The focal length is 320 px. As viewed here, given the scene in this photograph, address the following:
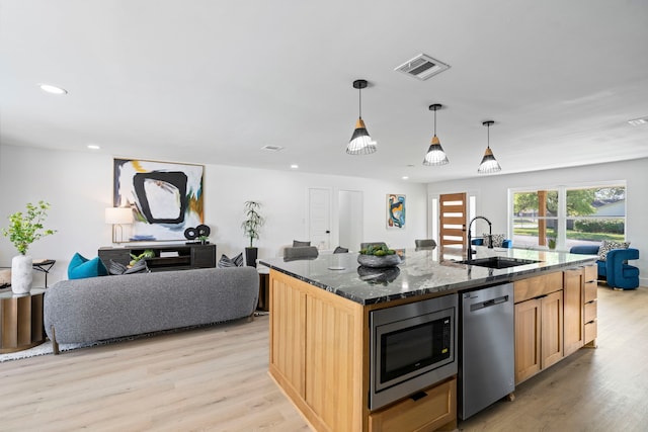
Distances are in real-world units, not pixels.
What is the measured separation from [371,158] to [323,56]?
374cm

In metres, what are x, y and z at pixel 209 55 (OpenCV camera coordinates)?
(-0.78, -1.09, 2.14)

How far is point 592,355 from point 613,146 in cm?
343

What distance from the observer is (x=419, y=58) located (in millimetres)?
2168

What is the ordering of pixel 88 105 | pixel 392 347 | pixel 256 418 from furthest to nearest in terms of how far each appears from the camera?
pixel 88 105 → pixel 256 418 → pixel 392 347

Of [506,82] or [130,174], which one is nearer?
[506,82]

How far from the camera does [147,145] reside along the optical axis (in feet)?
15.7

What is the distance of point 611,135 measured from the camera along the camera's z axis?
13.4ft

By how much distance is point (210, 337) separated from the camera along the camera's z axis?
3.39 m

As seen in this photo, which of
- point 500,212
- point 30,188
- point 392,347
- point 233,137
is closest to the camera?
point 392,347

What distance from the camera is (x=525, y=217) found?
24.9 feet

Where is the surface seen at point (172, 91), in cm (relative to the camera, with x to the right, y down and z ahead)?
(-131, -108, 276)

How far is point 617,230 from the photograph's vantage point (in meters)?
6.23

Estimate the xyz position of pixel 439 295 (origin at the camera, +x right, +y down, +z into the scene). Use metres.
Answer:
(0.66, 0.45, 1.80)

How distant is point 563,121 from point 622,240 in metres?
4.31

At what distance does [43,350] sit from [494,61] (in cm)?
459

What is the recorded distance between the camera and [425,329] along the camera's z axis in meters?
1.75

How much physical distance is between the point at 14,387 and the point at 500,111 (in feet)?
15.8

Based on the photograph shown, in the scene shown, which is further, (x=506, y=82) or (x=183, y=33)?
(x=506, y=82)

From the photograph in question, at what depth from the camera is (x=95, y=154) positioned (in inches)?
217

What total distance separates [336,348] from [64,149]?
5800mm

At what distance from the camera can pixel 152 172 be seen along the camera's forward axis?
234 inches

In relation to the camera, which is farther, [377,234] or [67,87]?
[377,234]
